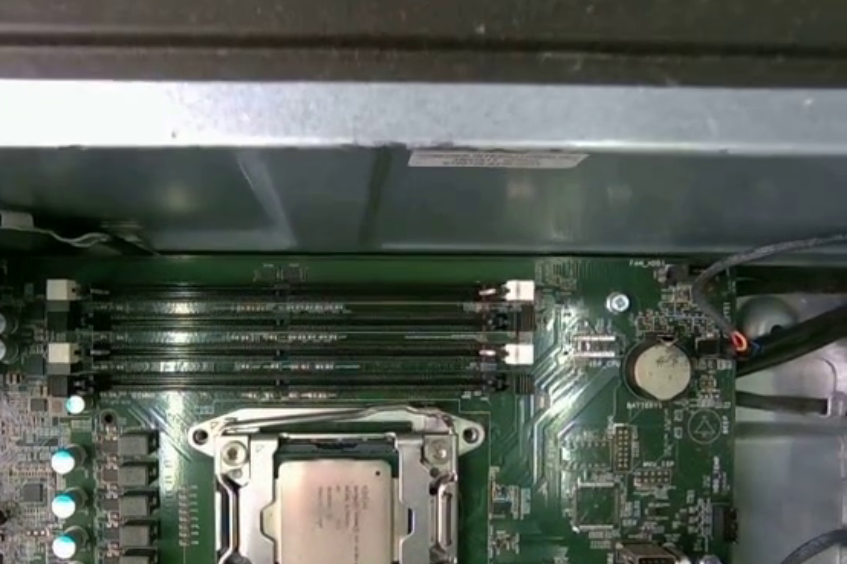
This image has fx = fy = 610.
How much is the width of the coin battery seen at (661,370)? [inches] 0.9 in.
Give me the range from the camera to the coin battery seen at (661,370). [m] 0.209 m.
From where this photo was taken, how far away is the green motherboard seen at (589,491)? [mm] 215 mm.
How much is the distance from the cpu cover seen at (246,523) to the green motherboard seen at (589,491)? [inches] 4.8 in.
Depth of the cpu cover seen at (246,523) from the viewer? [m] 0.205 m.
